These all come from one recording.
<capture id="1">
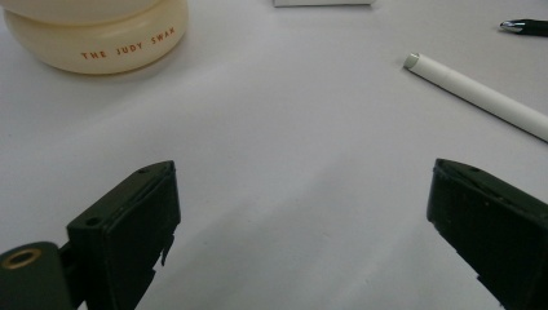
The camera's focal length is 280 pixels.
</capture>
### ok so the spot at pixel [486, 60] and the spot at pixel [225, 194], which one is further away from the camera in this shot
spot at pixel [486, 60]

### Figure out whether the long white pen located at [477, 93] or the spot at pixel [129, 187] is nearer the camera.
spot at pixel [129, 187]

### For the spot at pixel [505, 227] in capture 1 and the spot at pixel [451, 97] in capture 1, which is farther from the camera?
spot at pixel [451, 97] in capture 1

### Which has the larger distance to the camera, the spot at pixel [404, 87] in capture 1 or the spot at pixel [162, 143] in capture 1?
spot at pixel [404, 87] in capture 1

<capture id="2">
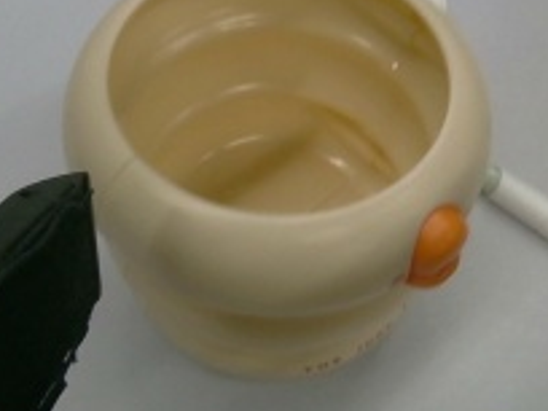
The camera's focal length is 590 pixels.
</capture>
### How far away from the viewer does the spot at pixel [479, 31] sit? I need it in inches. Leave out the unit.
10.8

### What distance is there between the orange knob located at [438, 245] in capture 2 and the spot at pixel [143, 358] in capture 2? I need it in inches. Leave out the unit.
4.7

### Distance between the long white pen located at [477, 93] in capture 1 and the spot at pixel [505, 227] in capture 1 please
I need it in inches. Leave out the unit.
5.9

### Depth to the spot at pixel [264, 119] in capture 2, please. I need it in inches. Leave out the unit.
7.3

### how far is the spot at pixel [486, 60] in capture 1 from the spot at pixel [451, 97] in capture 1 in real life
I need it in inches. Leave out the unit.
2.5

